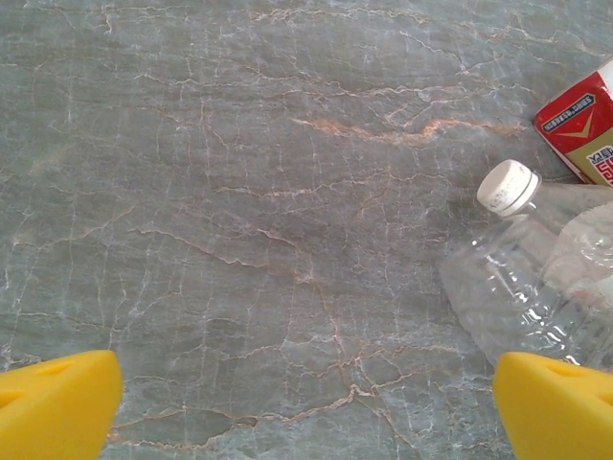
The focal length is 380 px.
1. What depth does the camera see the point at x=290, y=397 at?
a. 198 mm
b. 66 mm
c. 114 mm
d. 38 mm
a
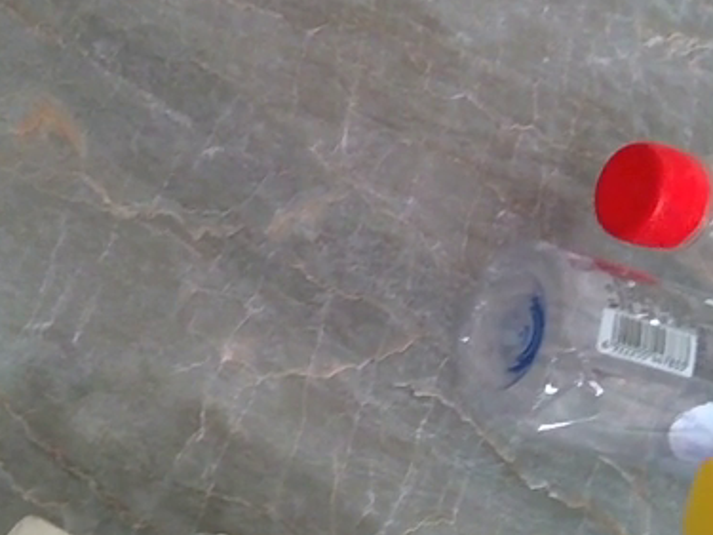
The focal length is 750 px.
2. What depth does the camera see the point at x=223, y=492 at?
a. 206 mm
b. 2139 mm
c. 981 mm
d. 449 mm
a
